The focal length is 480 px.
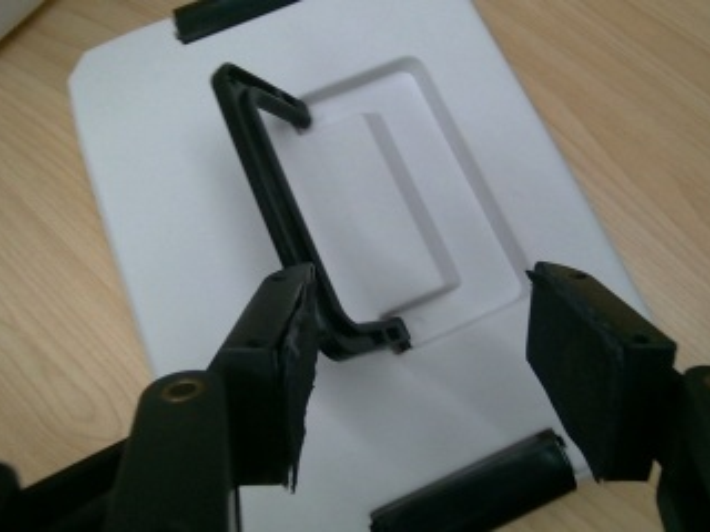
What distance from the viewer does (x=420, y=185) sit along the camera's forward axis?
0.604 ft

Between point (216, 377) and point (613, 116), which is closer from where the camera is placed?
point (216, 377)

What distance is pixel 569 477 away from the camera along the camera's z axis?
15.1 cm

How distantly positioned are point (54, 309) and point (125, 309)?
0.031 m

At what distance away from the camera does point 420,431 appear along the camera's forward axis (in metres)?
0.163

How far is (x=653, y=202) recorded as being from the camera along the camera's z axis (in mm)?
200

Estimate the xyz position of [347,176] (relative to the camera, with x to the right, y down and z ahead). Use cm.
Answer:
(-0.3, -3.4, 18.5)

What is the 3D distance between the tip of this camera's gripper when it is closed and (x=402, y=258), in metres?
0.065

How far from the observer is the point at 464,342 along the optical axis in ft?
0.553

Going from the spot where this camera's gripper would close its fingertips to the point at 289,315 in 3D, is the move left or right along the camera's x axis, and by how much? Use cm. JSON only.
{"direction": "left", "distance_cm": 2.6}

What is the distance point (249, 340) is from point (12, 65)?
24.9 centimetres

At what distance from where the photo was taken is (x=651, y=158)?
0.672ft

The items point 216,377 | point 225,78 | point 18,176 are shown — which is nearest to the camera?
point 216,377

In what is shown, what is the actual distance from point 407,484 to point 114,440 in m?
0.119

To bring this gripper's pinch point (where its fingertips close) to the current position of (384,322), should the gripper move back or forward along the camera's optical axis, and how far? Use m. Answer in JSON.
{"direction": "forward", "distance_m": 0.051}

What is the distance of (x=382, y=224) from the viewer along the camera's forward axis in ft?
0.587

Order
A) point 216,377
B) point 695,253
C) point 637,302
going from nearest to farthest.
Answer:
point 216,377 → point 637,302 → point 695,253

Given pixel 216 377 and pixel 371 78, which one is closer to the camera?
pixel 216 377

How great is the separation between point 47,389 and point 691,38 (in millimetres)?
325

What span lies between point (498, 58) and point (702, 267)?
0.121 m

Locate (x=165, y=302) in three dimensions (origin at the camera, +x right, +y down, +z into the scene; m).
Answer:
(-0.070, 0.014, 0.184)

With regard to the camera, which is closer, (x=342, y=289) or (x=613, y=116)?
(x=342, y=289)

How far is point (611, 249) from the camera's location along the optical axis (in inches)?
6.78

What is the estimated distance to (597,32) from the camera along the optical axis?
22.1 cm

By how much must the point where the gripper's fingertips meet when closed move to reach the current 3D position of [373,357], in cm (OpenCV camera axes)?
(-0.9, 2.6, 5.7)

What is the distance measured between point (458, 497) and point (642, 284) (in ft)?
0.379

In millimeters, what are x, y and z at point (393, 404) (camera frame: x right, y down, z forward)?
(14, 48, 165)
